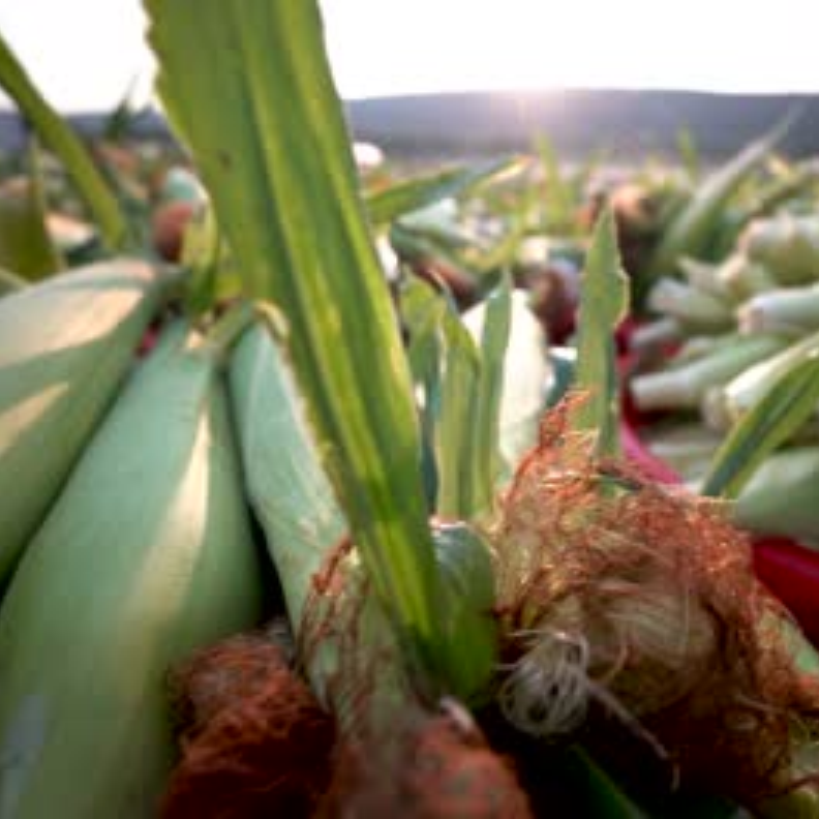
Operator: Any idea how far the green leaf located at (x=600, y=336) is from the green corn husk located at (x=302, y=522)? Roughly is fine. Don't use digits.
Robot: one hundred twenty-four millimetres
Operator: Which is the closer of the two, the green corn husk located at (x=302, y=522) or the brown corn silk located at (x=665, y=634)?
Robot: the brown corn silk
